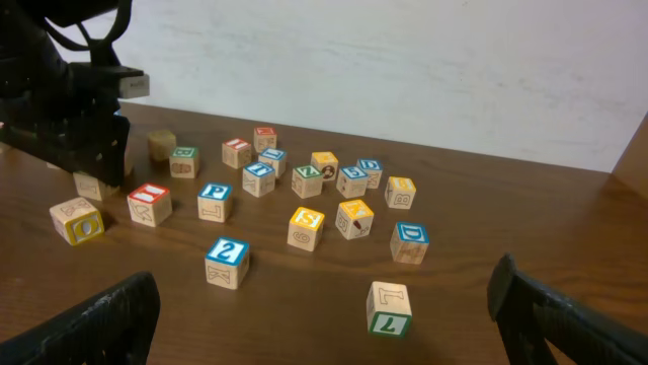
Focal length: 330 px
* **the cube @ (388, 299) left-right relation to gripper:** right
* **the block @ (228, 254) L/R of the jaws:** left
* **the cube @ (388, 299) forward distance from tips along the gripper's axis (m):** 0.132
